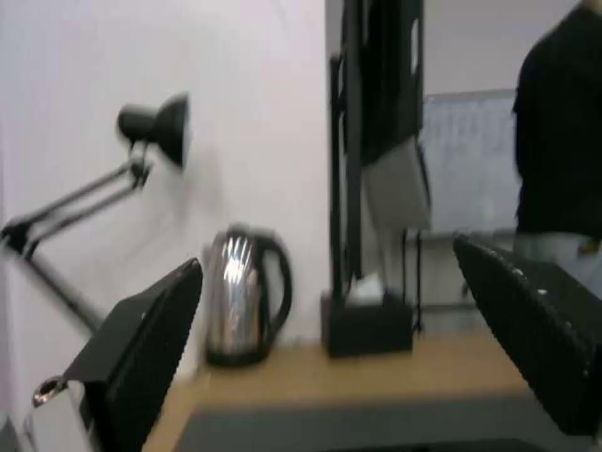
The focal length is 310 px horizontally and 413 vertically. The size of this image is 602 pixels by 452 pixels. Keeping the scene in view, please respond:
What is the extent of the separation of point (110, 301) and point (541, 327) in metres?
0.945

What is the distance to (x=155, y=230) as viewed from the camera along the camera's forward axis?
0.807m

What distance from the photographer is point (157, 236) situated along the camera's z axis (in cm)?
80.8

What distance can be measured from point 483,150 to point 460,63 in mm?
610

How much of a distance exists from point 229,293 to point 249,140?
300mm

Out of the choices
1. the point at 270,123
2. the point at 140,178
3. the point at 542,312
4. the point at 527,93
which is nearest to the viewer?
the point at 542,312

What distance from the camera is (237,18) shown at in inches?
30.19

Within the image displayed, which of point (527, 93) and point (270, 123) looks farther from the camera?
point (527, 93)

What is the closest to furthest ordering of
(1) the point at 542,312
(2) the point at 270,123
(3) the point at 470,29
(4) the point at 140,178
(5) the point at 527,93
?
(1) the point at 542,312 < (4) the point at 140,178 < (2) the point at 270,123 < (5) the point at 527,93 < (3) the point at 470,29

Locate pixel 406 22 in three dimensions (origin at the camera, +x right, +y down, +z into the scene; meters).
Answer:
(0.255, -0.380, 0.731)

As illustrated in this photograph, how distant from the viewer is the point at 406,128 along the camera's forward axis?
2.455 feet

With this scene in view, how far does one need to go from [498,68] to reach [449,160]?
72.4 centimetres

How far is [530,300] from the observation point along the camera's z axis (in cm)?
8.1

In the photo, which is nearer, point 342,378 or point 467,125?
point 342,378

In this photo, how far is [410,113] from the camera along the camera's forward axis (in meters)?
0.739

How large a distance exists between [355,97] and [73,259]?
0.855 meters

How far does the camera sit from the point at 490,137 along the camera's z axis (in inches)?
104.84

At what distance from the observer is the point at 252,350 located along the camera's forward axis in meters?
0.698

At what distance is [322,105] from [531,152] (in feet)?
2.692

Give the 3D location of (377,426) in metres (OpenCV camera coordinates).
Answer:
(0.121, 0.229, 0.479)

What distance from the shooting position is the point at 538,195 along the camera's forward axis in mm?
1061

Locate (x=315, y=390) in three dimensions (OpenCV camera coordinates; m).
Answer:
(0.027, 0.226, 0.585)

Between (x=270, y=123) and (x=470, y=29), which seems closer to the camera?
(x=270, y=123)
